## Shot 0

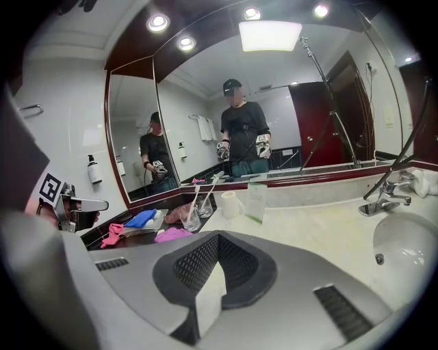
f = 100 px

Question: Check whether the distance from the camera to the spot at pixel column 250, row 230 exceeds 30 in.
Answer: no

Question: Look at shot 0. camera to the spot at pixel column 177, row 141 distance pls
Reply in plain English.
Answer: Approximately 39.9 in.

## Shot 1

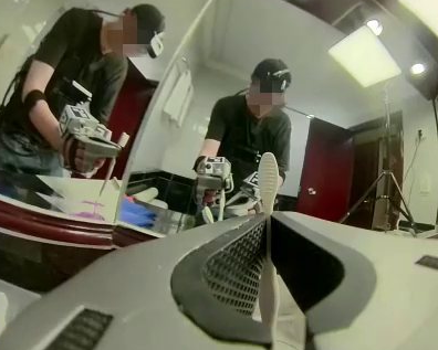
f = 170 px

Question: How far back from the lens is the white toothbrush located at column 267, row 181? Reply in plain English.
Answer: The camera is 4.5 in from the white toothbrush located at column 267, row 181.

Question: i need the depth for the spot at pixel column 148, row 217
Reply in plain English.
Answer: 20.7 in, roughly.

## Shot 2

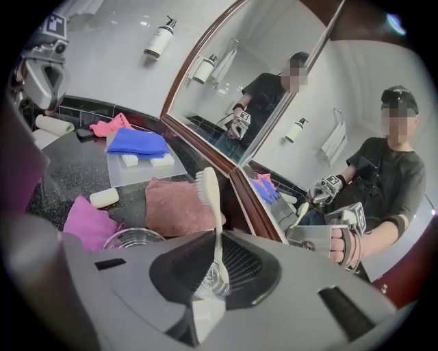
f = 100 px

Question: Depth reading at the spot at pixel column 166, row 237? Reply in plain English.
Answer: Approximately 6.1 in.

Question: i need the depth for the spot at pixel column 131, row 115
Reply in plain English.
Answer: It's roughly 12.6 in from the lens.

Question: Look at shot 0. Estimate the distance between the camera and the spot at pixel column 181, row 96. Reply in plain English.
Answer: I'd say 42.5 in.

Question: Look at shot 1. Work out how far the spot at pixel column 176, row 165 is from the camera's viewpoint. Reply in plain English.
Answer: Close to 65.1 in.

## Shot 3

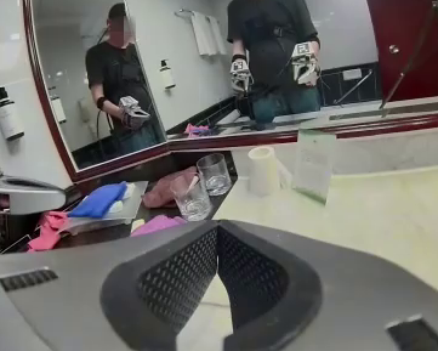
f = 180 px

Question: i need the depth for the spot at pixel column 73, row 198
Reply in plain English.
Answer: It's 23.6 in away.

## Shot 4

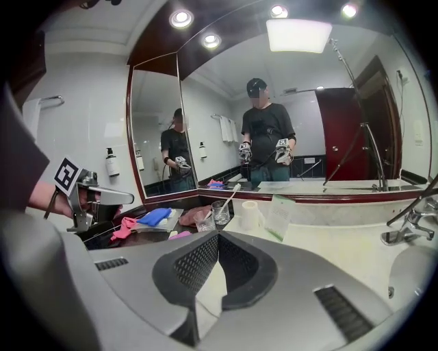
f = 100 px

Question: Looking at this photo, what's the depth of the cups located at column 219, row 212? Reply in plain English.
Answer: Somewhere near 17.9 in.

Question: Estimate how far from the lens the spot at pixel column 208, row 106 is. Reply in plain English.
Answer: 46.4 in, roughly.

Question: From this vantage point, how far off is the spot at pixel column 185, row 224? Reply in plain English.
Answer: That's 18.8 in.

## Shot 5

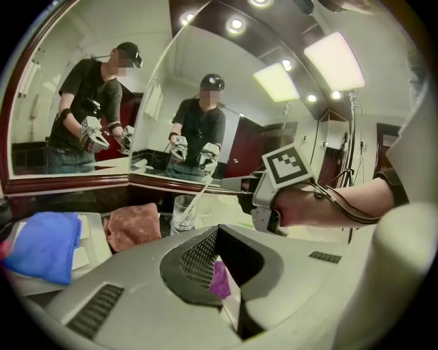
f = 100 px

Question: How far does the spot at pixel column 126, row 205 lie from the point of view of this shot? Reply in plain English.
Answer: That's 11.0 in.

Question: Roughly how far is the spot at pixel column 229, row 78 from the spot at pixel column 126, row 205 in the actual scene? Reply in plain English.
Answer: My estimate is 72.6 in.

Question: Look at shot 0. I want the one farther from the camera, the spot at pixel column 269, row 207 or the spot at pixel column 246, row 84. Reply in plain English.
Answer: The more distant is the spot at pixel column 246, row 84.

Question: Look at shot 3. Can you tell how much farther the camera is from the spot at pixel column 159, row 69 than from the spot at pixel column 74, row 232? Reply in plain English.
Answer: About 16.2 in.

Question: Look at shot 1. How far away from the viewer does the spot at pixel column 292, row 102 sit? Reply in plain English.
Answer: Maybe 71.7 in.

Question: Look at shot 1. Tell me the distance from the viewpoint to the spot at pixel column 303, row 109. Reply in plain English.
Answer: I'd say 73.9 in.

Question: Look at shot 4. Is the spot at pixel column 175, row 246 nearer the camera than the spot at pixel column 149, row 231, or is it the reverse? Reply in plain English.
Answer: The spot at pixel column 175, row 246 is the nearer one.

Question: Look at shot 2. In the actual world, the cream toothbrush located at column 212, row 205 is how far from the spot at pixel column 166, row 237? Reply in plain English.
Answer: ~4.8 in

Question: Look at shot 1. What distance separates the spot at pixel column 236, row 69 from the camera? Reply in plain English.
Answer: Estimated at 63.8 in.

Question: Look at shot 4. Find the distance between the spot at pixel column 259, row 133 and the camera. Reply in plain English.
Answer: About 36.2 in from the camera.

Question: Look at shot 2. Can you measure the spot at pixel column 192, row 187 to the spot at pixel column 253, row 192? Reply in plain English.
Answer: Close to 6.6 in.

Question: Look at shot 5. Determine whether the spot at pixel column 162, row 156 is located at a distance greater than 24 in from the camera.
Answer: yes

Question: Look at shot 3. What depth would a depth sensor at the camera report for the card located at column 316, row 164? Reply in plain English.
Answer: Its depth is about 14.0 in.

